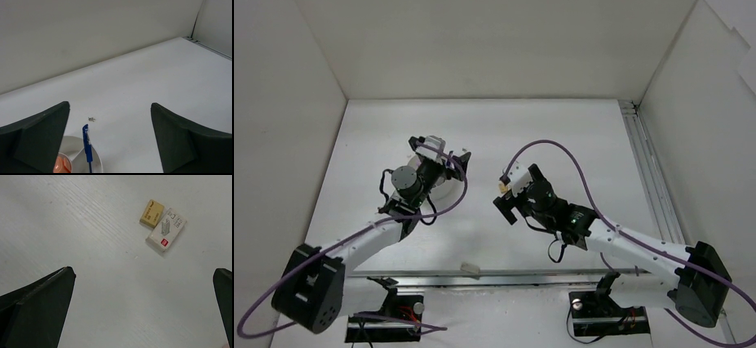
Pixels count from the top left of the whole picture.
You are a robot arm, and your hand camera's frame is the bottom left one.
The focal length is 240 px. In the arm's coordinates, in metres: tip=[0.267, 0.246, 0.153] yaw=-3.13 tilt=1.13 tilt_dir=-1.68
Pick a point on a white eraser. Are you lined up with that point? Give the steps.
White eraser: at (166, 231)
Spot straight below the gripper: (113, 287)
Error right in the picture ≈ 0.066 m
Error up in the picture ≈ 0.071 m
Picture right, in the arm's axes = (cos(yaw), sin(yaw)) = (cos(-3.13), sin(-3.13)) = (-1.000, -0.012)
Picture up, in the arm's axes = (-sin(yaw), cos(yaw)) = (0.012, -1.000)
Move = error right · picture right + error up · picture up = 0.066 · (-1.000, -0.012) + 0.071 · (0.012, -1.000) = (-0.065, -0.072) m
Target = tip + move = (0.267, 0.246) + (-0.065, -0.072) = (0.202, 0.174) m
Length of the move = √((-0.065)² + (-0.072)²) = 0.097 m
Lined up (within 0.02 m)? 0.097 ≥ 0.02, so no
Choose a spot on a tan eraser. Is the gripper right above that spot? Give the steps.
Tan eraser: at (151, 213)
Spot straight below the gripper: (113, 287)
Error right in the picture ≈ 0.046 m
Error up in the picture ≈ 0.097 m
Picture right, in the arm's axes = (cos(yaw), sin(yaw)) = (cos(-3.13), sin(-3.13)) = (-1.000, -0.012)
Picture up, in the arm's axes = (-sin(yaw), cos(yaw)) = (0.012, -1.000)
Move = error right · picture right + error up · picture up = 0.046 · (-1.000, -0.012) + 0.097 · (0.012, -1.000) = (-0.045, -0.098) m
Target = tip + move = (0.267, 0.246) + (-0.045, -0.098) = (0.222, 0.148) m
Length of the move = √((-0.045)² + (-0.098)²) = 0.108 m
Lined up (within 0.02 m)? 0.108 ≥ 0.02, so no
